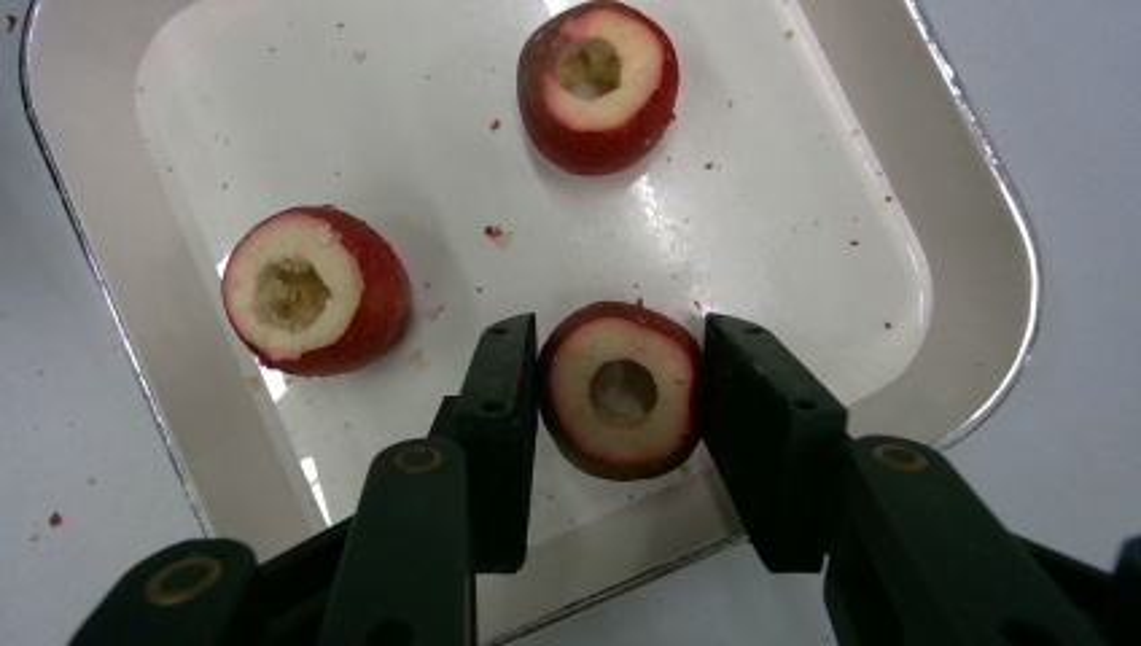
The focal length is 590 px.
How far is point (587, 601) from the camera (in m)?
0.10
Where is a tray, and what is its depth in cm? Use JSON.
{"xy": [814, 216], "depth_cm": 11.3}
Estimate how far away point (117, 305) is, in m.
0.11
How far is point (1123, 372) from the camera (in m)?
0.11
